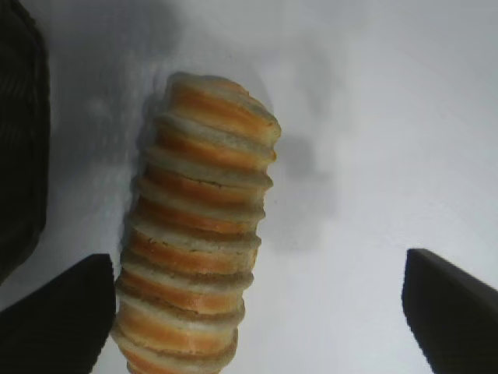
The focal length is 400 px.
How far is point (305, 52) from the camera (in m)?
0.223
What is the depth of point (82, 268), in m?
0.106
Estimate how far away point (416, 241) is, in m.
0.223
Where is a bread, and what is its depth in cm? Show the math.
Position in the image: (189, 255)
Edge pixels: (131, 215), (260, 243)
Size in pixels = √((260 − 131)² + (243 − 215)²) = 132 px
Actual size ≈ 6.9 cm
Depth = focal length × actual size / size in pixels = 400 × 6.9 / 132 = 20.9 cm
